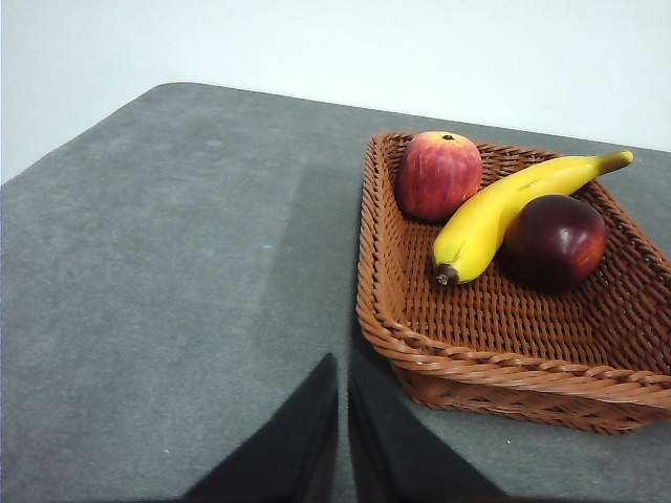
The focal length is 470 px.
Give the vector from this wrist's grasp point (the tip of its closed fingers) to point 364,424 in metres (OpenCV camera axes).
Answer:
(0.003, 0.004, -0.031)

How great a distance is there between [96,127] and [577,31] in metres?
0.613

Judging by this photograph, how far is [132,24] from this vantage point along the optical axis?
65.8 cm

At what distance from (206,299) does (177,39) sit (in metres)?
0.505

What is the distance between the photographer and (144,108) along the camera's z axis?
1.940 ft

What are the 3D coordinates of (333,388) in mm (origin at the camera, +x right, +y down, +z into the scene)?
(-2, 30, 103)

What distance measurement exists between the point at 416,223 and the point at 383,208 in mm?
93

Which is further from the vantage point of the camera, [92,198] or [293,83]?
[293,83]

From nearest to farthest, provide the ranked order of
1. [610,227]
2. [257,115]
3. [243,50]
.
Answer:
[610,227]
[257,115]
[243,50]

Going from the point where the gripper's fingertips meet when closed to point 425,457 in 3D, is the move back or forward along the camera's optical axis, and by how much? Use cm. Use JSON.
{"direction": "back", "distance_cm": 4.8}

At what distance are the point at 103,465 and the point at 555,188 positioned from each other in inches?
13.97

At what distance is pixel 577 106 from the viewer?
2.293ft

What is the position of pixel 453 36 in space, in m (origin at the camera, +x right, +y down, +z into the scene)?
(0.149, -0.293, 0.650)

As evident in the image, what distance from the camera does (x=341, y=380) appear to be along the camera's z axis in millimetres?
266

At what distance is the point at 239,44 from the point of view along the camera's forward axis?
2.199 ft

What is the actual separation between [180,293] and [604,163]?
13.20 inches

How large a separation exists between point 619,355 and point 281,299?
213 millimetres

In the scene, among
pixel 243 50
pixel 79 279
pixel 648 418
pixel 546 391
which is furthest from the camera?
pixel 243 50

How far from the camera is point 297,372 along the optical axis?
269 mm

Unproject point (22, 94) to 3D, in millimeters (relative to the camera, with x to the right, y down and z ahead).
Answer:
(-470, -230, 698)

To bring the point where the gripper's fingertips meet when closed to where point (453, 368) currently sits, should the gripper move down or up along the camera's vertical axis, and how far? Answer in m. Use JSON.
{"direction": "down", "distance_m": 0.021}

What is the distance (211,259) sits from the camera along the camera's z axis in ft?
1.142

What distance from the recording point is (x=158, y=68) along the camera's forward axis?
2.267ft

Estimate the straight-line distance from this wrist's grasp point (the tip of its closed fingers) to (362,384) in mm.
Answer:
21

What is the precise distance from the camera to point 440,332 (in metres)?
0.297

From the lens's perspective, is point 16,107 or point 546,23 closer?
point 546,23

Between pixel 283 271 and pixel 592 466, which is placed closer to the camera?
pixel 592 466
